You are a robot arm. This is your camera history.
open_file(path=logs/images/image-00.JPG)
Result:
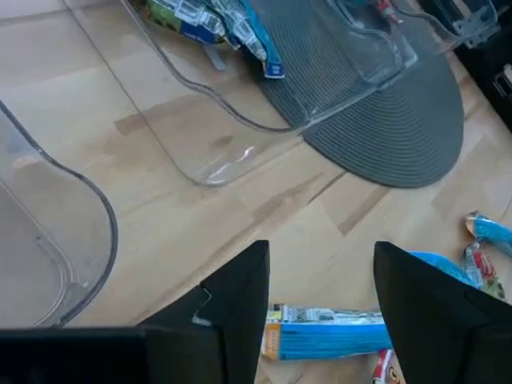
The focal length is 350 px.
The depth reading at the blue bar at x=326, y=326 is 0.243 meters.
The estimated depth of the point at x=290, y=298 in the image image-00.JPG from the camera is 0.261 meters.
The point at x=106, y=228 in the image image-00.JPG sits 0.227 meters from the camera.
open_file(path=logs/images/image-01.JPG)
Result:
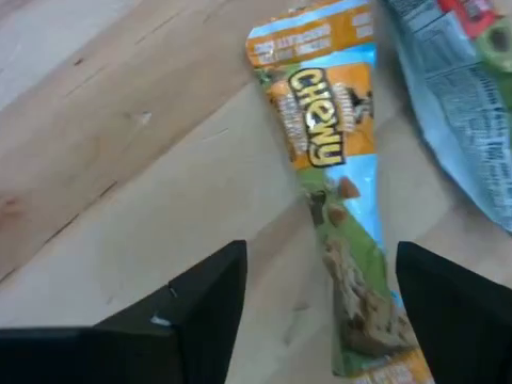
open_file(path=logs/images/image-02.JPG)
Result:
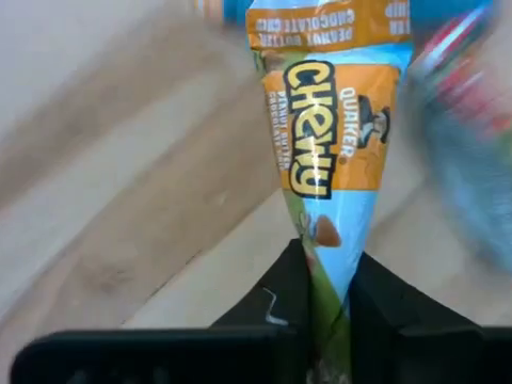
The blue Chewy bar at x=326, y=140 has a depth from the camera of 0.072 meters.
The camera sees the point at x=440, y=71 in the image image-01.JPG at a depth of 0.113 meters.
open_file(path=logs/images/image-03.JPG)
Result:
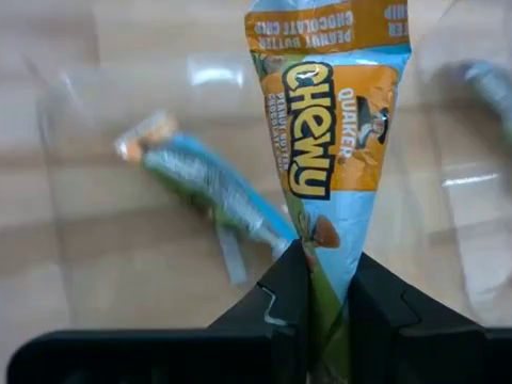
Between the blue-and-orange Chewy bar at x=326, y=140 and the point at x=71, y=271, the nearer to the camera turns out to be the blue-and-orange Chewy bar at x=326, y=140.
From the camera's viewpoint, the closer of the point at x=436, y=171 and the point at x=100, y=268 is the point at x=100, y=268.
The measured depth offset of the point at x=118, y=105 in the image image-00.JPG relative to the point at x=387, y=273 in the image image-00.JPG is 0.172 meters.
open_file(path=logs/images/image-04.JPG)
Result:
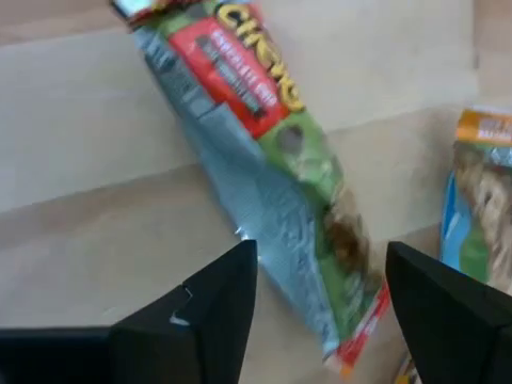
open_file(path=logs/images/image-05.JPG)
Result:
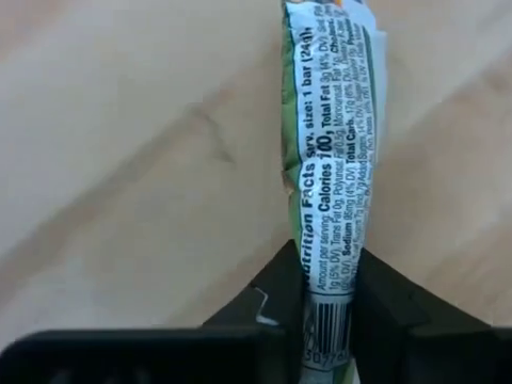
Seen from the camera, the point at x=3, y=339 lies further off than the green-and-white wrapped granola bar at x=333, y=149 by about 0.031 meters.
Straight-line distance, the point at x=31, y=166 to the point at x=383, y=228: 0.109 meters.
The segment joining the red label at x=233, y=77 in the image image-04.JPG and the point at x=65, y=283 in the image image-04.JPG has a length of 0.082 meters.
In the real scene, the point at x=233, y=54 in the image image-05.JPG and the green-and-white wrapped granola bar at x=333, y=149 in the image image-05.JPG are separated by 0.047 meters, point to point.
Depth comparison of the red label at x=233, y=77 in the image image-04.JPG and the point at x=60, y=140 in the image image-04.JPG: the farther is the point at x=60, y=140 in the image image-04.JPG.
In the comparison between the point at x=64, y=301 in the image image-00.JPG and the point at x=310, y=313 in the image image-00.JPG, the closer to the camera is the point at x=64, y=301 in the image image-00.JPG.
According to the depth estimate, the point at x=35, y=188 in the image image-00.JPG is 0.218 meters from the camera.
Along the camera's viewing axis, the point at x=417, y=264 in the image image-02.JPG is 0.162 meters out.
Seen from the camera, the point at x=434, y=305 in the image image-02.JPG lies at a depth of 0.063 meters.
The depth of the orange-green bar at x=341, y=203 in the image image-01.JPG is 0.106 meters.
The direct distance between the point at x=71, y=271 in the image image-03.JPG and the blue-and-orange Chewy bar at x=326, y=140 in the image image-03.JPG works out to 0.176 meters.
